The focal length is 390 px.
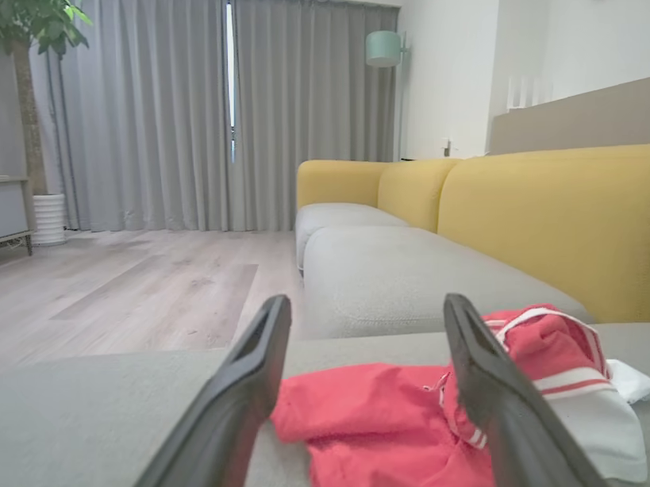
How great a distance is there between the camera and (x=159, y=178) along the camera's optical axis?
12.307 ft

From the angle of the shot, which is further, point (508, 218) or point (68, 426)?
point (508, 218)

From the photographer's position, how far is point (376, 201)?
2.98 metres

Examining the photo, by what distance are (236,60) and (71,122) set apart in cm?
152.6

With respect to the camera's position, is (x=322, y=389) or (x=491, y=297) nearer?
(x=322, y=389)

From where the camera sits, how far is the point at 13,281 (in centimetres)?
210.5

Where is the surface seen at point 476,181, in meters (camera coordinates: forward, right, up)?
(1.416, 0.566, 0.234)

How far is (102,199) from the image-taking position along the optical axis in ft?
12.22

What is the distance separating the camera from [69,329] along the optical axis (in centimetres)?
149.4

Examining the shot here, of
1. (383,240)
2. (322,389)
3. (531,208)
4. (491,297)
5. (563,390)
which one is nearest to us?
(563,390)

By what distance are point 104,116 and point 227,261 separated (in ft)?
6.77

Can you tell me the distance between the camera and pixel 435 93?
2698 mm

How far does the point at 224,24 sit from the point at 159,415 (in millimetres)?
3912

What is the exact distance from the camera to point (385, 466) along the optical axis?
0.23 m

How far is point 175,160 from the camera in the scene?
374.1 cm

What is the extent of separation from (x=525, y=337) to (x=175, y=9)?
4126 millimetres

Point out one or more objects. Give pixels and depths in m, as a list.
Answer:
- garment [396, 418]: 0.282 m

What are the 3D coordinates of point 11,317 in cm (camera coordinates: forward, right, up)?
(160.7, -124.6, -29.7)
